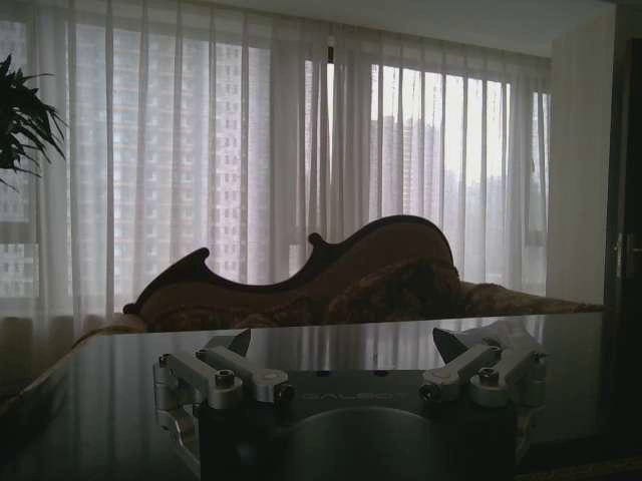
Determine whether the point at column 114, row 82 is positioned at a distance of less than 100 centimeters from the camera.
no
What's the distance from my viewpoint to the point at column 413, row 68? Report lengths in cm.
It's 281.6 centimeters away.
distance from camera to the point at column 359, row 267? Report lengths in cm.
Somewhere near 202.1 centimeters.
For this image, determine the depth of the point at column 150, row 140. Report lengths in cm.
I'd estimate 233.6 centimeters.
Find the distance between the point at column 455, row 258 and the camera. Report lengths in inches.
I'd say 115.3 inches.
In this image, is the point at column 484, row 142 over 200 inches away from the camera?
no
